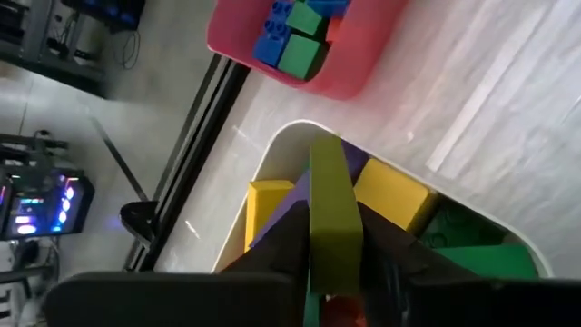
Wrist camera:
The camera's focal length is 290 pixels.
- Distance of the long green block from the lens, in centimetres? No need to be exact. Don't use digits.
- ten centimetres
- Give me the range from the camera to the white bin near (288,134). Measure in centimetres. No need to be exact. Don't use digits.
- seventeen centimetres
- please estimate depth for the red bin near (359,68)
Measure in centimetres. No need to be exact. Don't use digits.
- twenty centimetres
